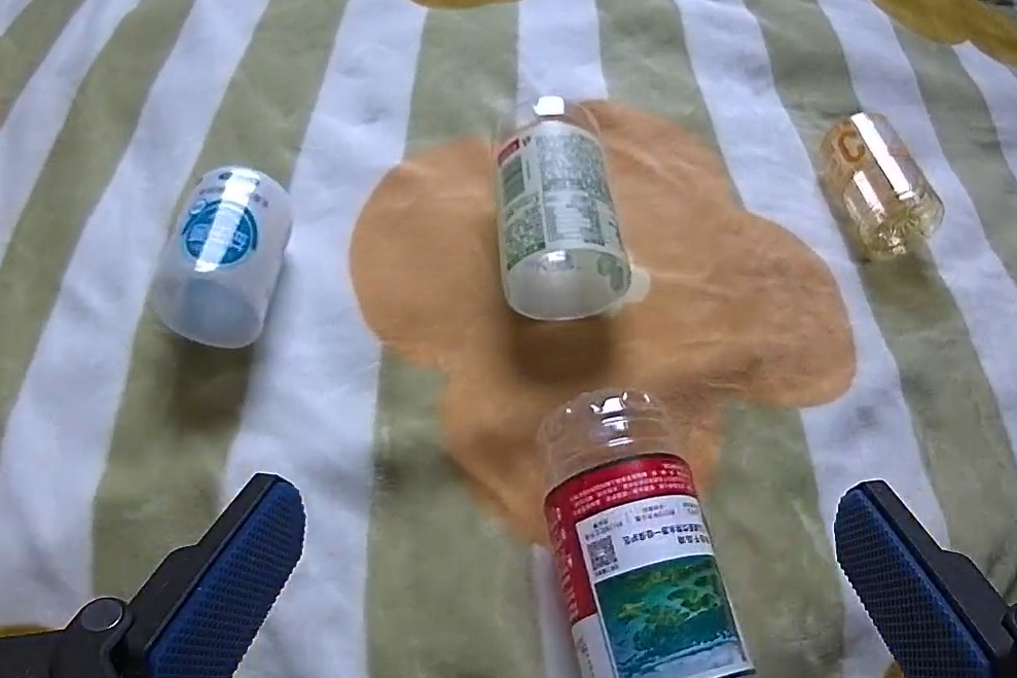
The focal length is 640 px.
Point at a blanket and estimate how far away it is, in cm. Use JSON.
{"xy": [57, 445], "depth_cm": 22.9}
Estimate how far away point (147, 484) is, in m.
0.232
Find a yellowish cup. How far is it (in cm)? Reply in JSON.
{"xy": [877, 170], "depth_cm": 35.5}
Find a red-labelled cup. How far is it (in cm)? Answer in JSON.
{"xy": [641, 555], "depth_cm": 20.2}
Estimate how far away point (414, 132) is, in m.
0.385
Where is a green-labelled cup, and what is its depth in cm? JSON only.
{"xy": [560, 212], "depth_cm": 29.1}
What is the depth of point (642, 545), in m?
0.204
